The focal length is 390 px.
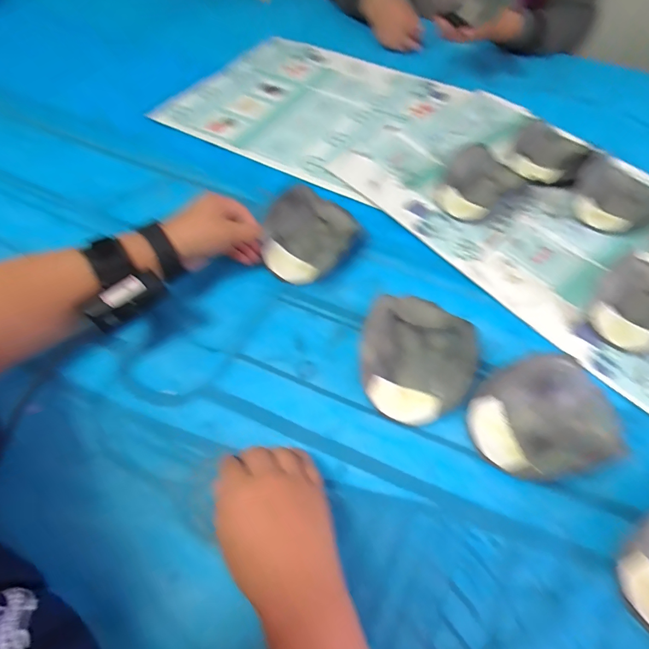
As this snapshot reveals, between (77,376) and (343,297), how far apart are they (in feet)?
0.97

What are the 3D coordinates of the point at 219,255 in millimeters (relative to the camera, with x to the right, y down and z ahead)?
(-121, -80, 455)

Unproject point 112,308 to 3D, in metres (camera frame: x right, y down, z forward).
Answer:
(-0.197, -0.014, 0.367)

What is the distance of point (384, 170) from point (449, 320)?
1.002 ft

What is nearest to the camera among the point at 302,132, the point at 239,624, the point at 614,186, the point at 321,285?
the point at 239,624

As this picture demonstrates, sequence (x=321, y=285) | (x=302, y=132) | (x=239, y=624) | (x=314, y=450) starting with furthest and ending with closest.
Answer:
(x=302, y=132)
(x=321, y=285)
(x=314, y=450)
(x=239, y=624)

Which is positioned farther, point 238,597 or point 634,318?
point 634,318

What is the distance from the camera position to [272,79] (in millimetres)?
813

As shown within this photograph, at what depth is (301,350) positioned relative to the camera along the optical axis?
42.6cm

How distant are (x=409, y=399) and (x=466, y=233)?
27.0 centimetres

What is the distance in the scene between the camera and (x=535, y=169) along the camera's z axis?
598 millimetres

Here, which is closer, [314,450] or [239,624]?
[239,624]

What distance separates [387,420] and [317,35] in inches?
43.32

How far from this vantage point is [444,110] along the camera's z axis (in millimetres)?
731

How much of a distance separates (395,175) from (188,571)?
22.58 inches

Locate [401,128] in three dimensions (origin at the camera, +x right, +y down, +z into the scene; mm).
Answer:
(138, -351, 703)

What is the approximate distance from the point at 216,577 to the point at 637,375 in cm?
45.3

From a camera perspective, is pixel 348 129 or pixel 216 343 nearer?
pixel 216 343

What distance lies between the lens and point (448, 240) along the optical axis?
52.3 cm

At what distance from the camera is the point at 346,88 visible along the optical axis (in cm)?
77.2

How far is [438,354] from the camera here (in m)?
0.40

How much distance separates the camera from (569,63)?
35.59 inches

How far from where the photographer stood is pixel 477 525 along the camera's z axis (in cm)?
33.3
